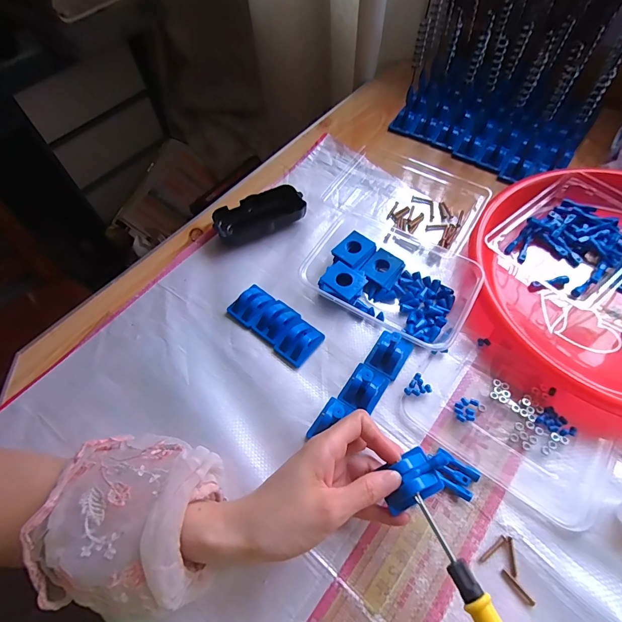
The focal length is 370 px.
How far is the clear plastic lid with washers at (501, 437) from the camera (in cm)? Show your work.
Edges: (442, 408), (604, 501)
Physical span ≈ 16.6 cm
Apparent span = sqrt((604 - 442)^2 + (501 - 408)^2) = 187 px
Distance from the camera = focal length * physical span / apparent span = 370 * 16.6 / 187 = 32.8 cm
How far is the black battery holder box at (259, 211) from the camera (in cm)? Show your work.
Edges: (214, 230), (302, 195)
Physical span ≈ 11.5 cm
Apparent span = sqrt((302 - 214)^2 + (230 - 195)^2) = 95 px
Distance from the camera = focal length * physical span / apparent span = 370 * 11.5 / 95 = 44.8 cm
